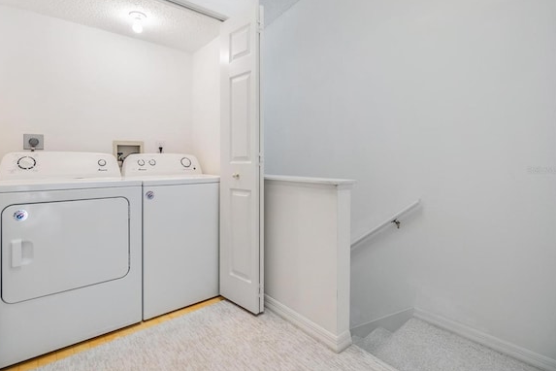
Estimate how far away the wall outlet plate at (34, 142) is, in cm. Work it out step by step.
Endpoints: (23, 141), (44, 141)
Actual size ≈ 16.2 cm
Apparent size = 44 - 23 = 21 px
Focal length ≈ 280 px
Depth = focal length × actual size / apparent size = 280 × 16.2 / 21 = 216.0 cm
